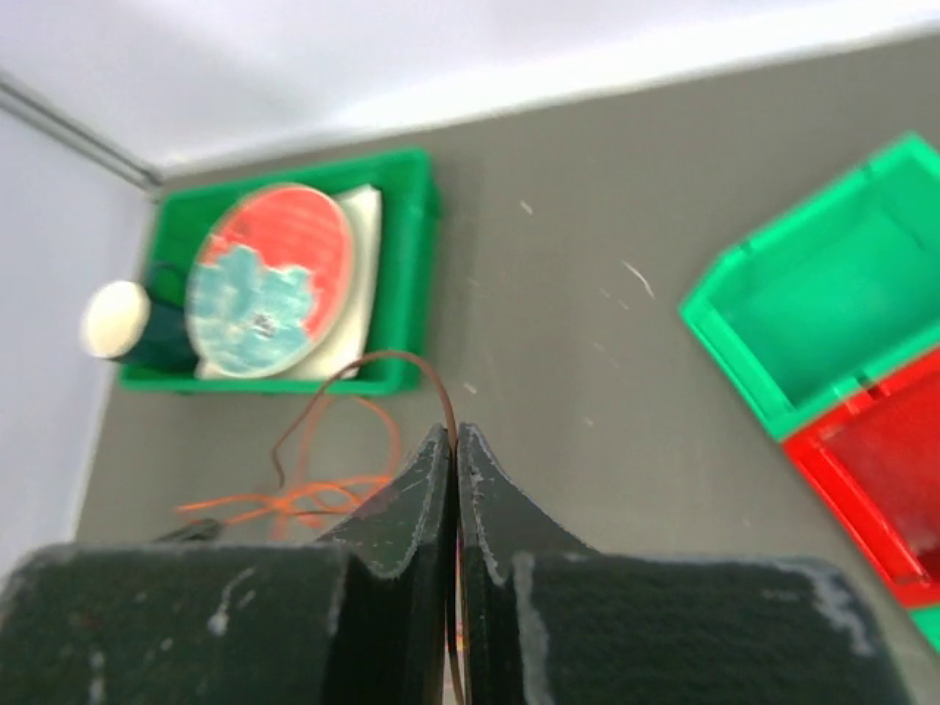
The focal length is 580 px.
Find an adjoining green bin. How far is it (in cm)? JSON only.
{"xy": [824, 301], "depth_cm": 43.9}
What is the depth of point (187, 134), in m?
0.77
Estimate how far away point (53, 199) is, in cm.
75.5
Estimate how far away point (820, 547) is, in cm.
40.0
